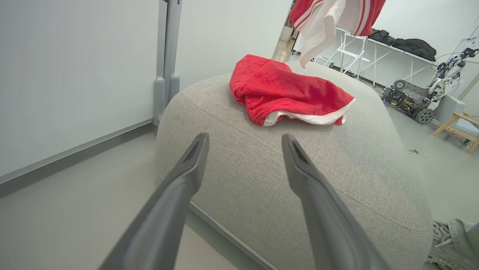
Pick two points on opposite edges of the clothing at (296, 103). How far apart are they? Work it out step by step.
Real size ≈ 24.6 cm
Edges: (231, 78), (343, 122)
Apparent size = √((343 − 231)² + (122 − 78)²) = 120 px
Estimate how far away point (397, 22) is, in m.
2.442
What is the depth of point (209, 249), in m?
0.444
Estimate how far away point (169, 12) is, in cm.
53.9
